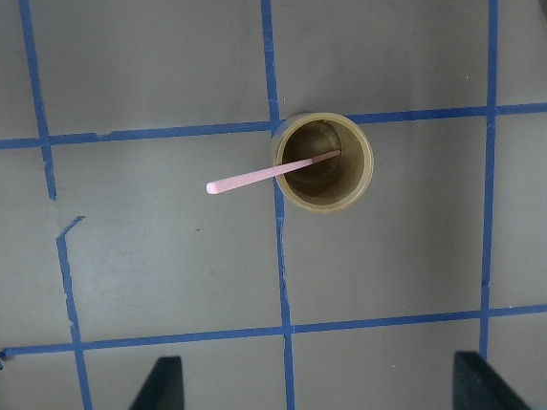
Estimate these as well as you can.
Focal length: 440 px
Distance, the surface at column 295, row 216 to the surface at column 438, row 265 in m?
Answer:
0.179 m.
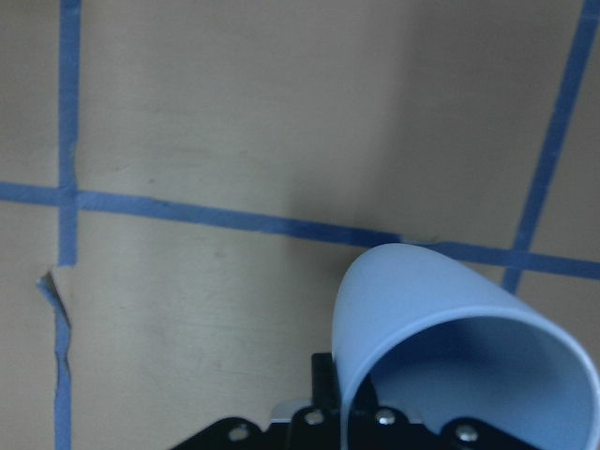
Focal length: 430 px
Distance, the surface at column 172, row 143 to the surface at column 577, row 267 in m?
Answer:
0.223 m.
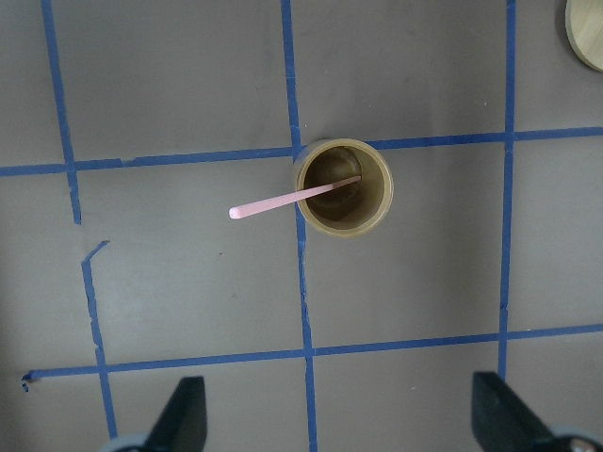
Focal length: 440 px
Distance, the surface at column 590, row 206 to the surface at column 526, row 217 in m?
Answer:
0.077 m.
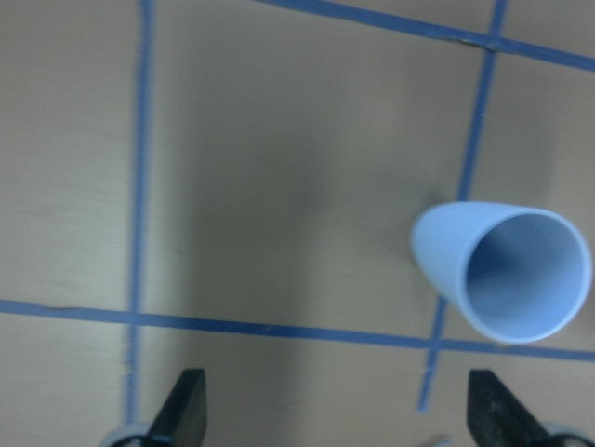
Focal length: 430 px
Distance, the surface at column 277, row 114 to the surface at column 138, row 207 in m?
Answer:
0.120 m.
